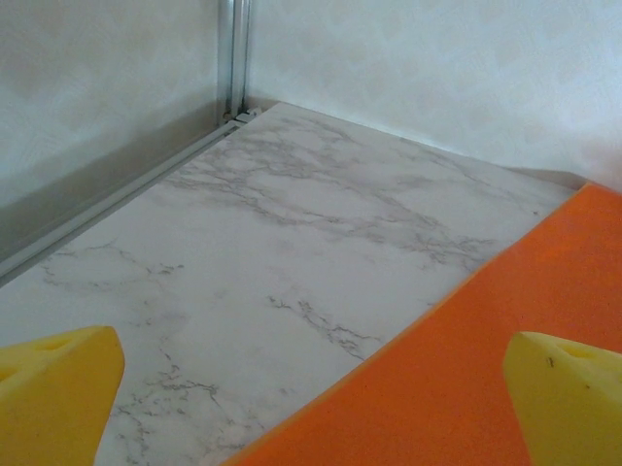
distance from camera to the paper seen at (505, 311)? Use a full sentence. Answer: The distance between the lens and the paper seen at (505, 311) is 10.4 in.
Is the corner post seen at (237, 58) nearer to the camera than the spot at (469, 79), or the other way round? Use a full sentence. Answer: For the spot at (469, 79) versus the corner post seen at (237, 58), closer to the camera is the spot at (469, 79).
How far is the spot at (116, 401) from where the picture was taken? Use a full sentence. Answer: The distance from the camera to the spot at (116, 401) is 7.1 in.
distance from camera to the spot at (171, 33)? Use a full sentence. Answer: The range from the camera to the spot at (171, 33) is 15.5 in.
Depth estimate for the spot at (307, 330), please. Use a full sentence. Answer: The photo places the spot at (307, 330) at a depth of 9.1 in.
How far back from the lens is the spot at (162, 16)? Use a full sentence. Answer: The spot at (162, 16) has a depth from the camera of 14.7 in.
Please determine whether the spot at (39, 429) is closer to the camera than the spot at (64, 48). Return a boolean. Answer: true
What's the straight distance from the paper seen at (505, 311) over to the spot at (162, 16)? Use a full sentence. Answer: From the paper seen at (505, 311) to the spot at (162, 16) it is 16.0 in.
